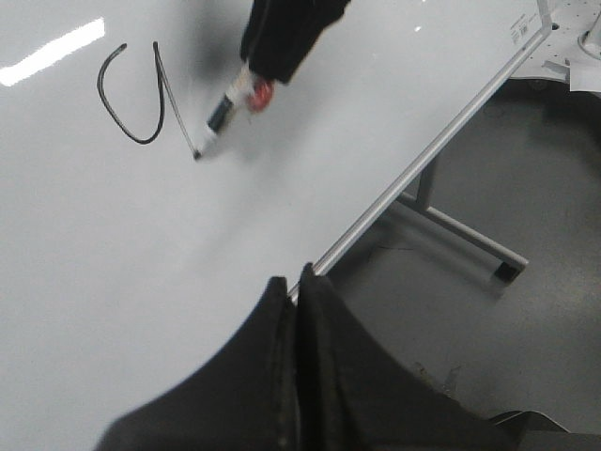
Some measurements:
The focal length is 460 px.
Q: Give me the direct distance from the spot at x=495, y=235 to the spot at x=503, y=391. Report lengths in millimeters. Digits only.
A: 468
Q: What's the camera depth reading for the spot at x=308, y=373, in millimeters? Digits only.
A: 101
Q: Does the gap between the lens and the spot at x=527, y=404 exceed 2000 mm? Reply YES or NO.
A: NO
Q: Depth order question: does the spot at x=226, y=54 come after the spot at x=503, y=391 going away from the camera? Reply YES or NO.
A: NO
